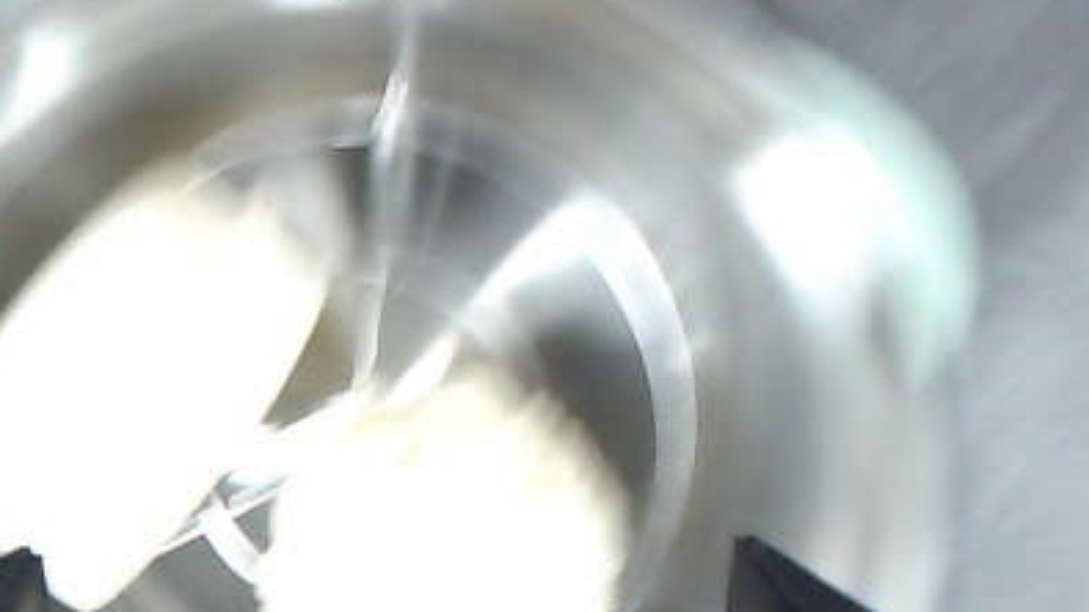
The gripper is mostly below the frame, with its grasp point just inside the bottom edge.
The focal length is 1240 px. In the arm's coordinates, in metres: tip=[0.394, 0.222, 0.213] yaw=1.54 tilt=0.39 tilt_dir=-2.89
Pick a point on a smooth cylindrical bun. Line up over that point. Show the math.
Smooth cylindrical bun: pixel (130, 379)
Spot straight below the gripper: (436, 490)
Error right in the picture ≈ -0.041 m
Error up in the picture ≈ 0.017 m
Picture right, in the arm's axes = (cos(yaw), sin(yaw)) = (cos(1.54), sin(1.54)) = (0.031, 1.000)
Picture up, in the arm's axes = (-sin(yaw), cos(yaw)) = (-1.000, 0.031)
Move = error right × picture right + error up × picture up = -0.041 × (0.031, 1.000) + 0.017 × (-1.000, 0.031) = (-0.018, -0.040) m
New position = tip + move = (0.394, 0.222) + (-0.018, -0.040) = (0.376, 0.182) m
Length of the move = √((-0.018)² + (-0.040)²) = 0.044 m
Lined up to begin with (within 0.02 m)? 0.044 ≥ 0.02, so no
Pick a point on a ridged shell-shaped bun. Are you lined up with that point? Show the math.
Ridged shell-shaped bun: pixel (442, 561)
Spot straight below the gripper: (436, 490)
Error right in the picture ≈ 0.001 m
Error up in the picture ≈ -0.010 m
Picture right, in the arm's axes = (cos(yaw), sin(yaw)) = (cos(1.54), sin(1.54)) = (0.031, 1.000)
Picture up, in the arm's axes = (-sin(yaw), cos(yaw)) = (-1.000, 0.031)
Move = error right × picture right + error up × picture up = 0.001 × (0.031, 1.000) + (-0.010) × (-1.000, 0.031) = (0.010, 0.001) m
New position = tip + move = (0.394, 0.222) + (0.010, 0.001) = (0.404, 0.223) m
Length of the move = √(0.010² + 0.001²) = 0.010 m
Lined up (within 0.02 m)? 0.010 < 0.02, so yes
